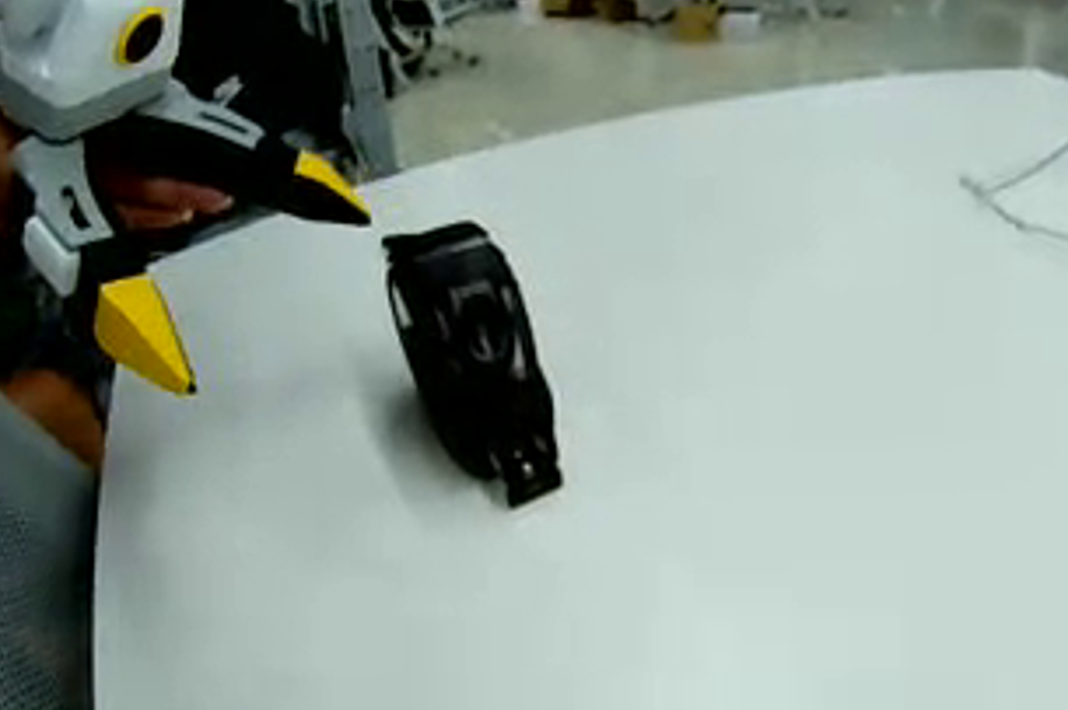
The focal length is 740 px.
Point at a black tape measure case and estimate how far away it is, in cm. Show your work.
Position in the image: (456, 299)
Opposite edges: (432, 231), (522, 500)
Size in the image = √((522 - 432)² + (500 - 231)²) = 284 px
True size ≈ 11.6 cm
Distance = focal length × true size / size in the image = 740 × 11.6 / 284 = 30.2 cm
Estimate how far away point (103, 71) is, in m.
0.216
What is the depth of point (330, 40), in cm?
98.8
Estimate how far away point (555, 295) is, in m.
0.405
